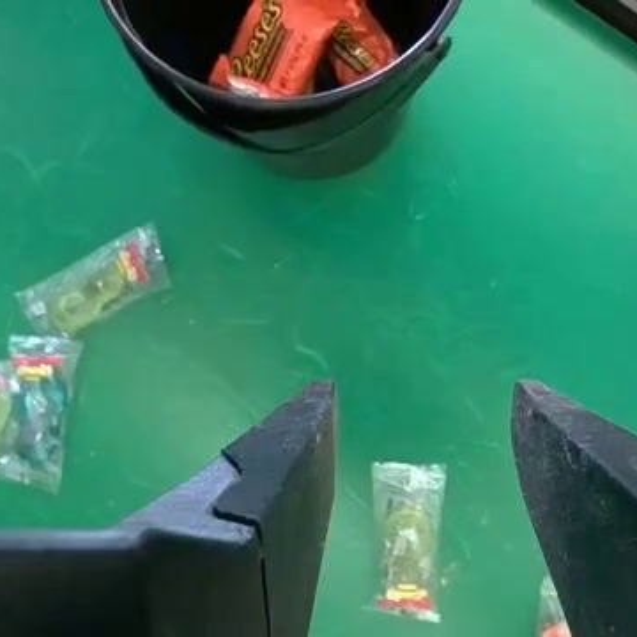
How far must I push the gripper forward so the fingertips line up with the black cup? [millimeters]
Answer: 140 millimeters.
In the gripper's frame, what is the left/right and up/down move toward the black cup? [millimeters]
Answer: 37 millimeters to the left, 43 millimeters up.
